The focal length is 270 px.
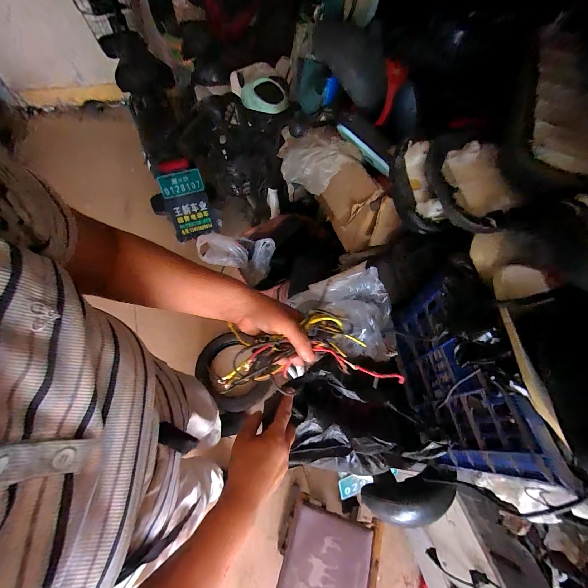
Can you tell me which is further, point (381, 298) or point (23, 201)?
point (381, 298)

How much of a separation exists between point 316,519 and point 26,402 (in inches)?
36.17

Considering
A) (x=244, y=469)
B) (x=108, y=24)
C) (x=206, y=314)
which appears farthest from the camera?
(x=108, y=24)

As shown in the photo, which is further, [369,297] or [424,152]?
[369,297]

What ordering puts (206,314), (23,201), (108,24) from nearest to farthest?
(23,201), (206,314), (108,24)

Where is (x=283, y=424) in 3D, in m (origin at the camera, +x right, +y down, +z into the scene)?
(-0.015, 0.187, 0.387)

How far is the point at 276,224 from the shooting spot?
105.8 cm

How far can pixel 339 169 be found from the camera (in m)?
0.607

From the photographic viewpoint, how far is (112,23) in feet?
4.458

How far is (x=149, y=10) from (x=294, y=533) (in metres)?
2.369

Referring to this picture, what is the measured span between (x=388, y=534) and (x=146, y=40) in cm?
262.8

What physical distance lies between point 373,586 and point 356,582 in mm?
56

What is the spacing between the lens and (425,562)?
3.170 feet

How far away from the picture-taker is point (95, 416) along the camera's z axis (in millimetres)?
213

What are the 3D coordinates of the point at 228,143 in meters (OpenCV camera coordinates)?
(-0.235, -0.541, 0.966)

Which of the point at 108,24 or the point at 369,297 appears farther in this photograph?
the point at 108,24

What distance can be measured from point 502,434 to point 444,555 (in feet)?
2.364

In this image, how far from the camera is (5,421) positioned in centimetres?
16.1

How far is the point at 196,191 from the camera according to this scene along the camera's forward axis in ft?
3.947

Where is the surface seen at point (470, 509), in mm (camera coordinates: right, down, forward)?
(404, 493, 616)

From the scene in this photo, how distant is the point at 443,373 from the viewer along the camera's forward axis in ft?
1.522

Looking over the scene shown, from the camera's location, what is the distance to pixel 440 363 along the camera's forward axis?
0.470m

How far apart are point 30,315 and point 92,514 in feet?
0.516
